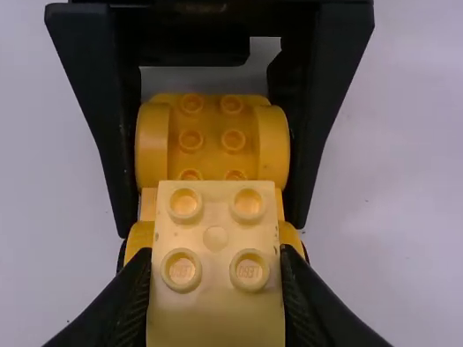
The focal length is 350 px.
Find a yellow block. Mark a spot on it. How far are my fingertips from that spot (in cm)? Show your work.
Where the fingertips would meet: at (215, 266), depth ≈ 9.5 cm
Yellow block: at (216, 289), depth ≈ 8.5 cm
Ahead = object depth - fingertip depth = 8.5 - 9.5 = -1.0 cm
Right of the fingertips ≈ 0.0 cm
Down from the fingertips ≈ 0.2 cm
Distance = √(ahead² + right² + down²) = √((-1.0)² + 0.0² + 0.2²) = 1.0 cm
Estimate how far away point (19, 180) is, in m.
0.151
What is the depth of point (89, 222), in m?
0.142
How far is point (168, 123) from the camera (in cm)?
12.5
